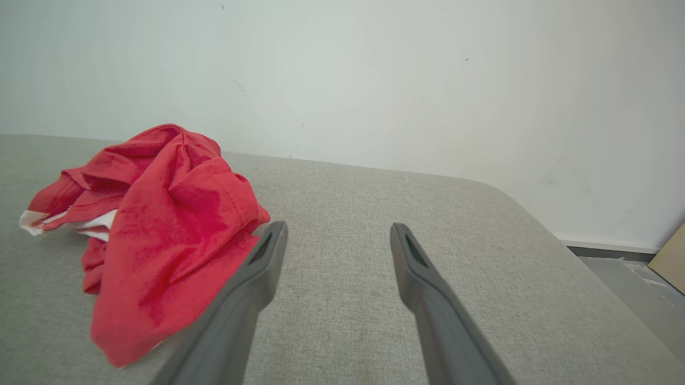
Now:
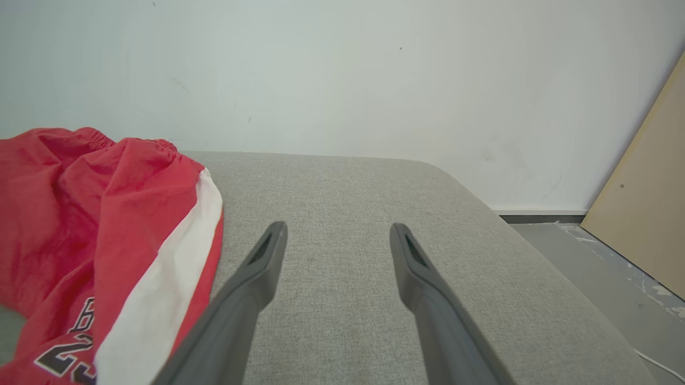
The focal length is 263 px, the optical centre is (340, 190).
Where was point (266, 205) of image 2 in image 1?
[324, 223]
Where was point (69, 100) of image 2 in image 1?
[136, 94]
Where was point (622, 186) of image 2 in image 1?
out of view
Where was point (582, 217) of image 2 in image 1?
[651, 256]
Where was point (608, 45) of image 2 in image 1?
out of view
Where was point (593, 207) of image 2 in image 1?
[665, 247]
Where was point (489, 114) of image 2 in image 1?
[558, 134]
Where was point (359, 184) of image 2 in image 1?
[420, 206]
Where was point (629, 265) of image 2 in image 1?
out of view
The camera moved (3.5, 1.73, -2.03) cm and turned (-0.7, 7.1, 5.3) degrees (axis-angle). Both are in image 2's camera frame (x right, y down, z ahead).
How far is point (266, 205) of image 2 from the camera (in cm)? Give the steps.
In image 1: (324, 223)
Lens distortion: small
Without the rotation = (324, 223) rotated by (0.7, -7.1, -5.3) degrees = (294, 223)
Shift in x = 294 − 266 = 28 px
Pixels from centre = 294 − 340 = -46 px
Depth = (focal length × move right − pixels from centre × move ahead) ÷ shift = (263 × 3.5 − (-46) × (-2.03)) ÷ 28 = (920.5 − 93.38) ÷ 28 = 827.12 ÷ 28 = 29.5 cm
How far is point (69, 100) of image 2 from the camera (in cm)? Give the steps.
In image 1: (136, 94)
Lens distortion: too large to triangulate
Estimated depth ≈ 58.5 cm
